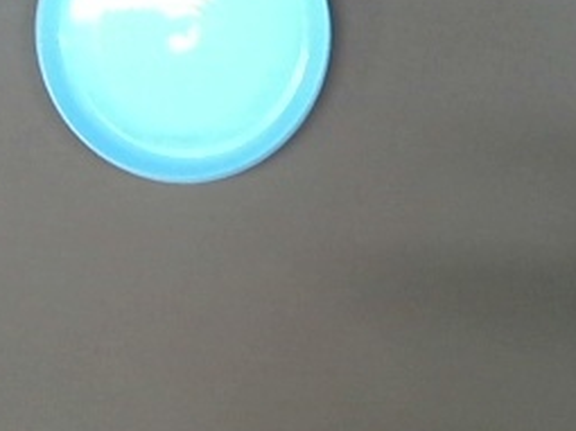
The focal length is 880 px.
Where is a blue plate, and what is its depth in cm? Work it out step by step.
Pixel: (184, 34)
Endpoints: (37, 32), (328, 32)
Apparent size = 328 − 37 = 291 px
Real size ≈ 18.5 cm
Distance = focal length × real size / apparent size = 880 × 18.5 / 291 = 55.9 cm
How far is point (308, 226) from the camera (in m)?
0.569
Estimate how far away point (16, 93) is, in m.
0.585
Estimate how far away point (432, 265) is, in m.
0.562
